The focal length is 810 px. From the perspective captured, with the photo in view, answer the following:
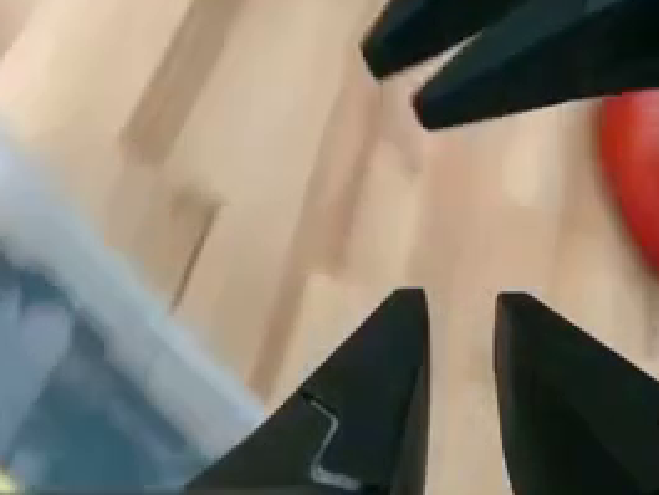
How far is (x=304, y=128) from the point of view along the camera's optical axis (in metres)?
0.324

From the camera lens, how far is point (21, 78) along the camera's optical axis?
0.260 meters

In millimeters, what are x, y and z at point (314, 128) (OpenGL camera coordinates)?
(-6, 49, -327)

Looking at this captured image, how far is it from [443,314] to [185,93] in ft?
0.458

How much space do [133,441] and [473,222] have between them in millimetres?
185

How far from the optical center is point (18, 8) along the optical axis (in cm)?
26.6

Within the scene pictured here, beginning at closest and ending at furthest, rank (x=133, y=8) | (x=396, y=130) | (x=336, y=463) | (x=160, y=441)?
(x=336, y=463) → (x=160, y=441) → (x=133, y=8) → (x=396, y=130)

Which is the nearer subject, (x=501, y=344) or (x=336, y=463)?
(x=336, y=463)

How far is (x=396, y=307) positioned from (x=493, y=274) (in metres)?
0.275

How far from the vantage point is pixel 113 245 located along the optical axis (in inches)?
10.40

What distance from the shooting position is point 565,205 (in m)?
0.415

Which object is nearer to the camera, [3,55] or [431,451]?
[3,55]

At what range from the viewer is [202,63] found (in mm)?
304

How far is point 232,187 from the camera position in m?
0.296

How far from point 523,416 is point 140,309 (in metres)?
0.192

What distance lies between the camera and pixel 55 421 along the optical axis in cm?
24.0

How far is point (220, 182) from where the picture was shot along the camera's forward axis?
294 mm

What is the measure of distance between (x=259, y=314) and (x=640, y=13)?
0.589 ft

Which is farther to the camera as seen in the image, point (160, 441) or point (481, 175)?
point (481, 175)

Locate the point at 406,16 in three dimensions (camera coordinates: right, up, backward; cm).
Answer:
(1.6, 4.7, -15.9)

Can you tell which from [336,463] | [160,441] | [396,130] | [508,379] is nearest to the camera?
[336,463]

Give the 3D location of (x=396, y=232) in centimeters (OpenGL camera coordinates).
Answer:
(2.9, 0.7, -33.9)

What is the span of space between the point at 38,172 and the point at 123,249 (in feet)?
0.116
